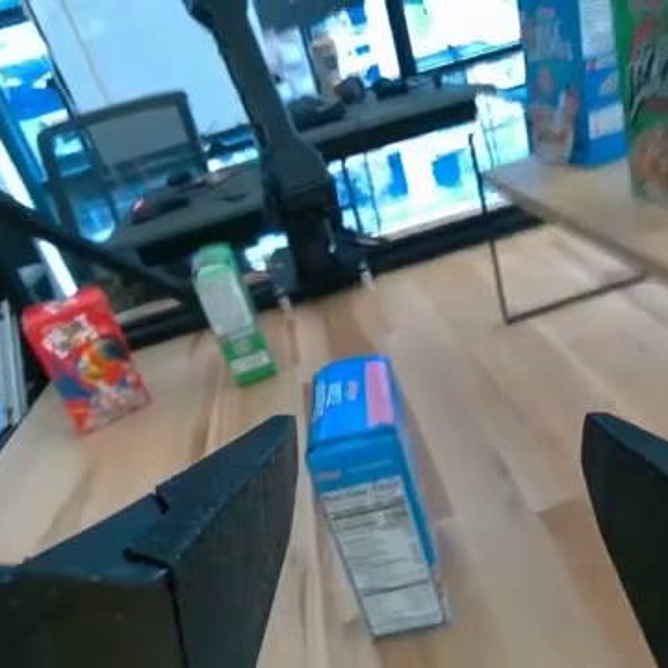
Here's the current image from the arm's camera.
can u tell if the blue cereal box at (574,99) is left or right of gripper right
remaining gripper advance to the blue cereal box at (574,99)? 0.357 meters
